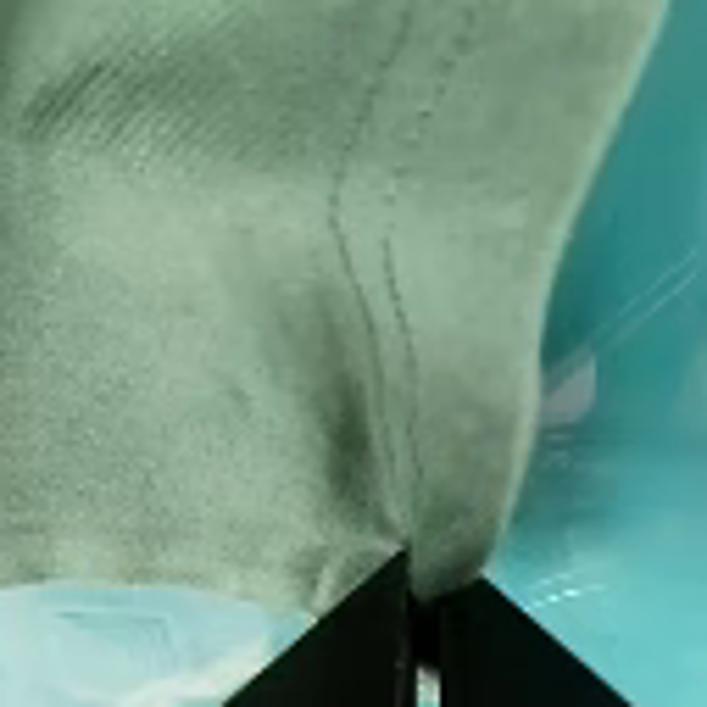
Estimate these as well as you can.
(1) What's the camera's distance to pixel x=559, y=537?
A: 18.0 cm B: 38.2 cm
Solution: A
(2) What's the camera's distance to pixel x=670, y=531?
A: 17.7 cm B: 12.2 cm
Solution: A
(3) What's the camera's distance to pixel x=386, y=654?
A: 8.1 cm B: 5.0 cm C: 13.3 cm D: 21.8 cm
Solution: C
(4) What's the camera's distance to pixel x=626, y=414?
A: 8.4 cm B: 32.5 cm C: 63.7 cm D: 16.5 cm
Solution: D
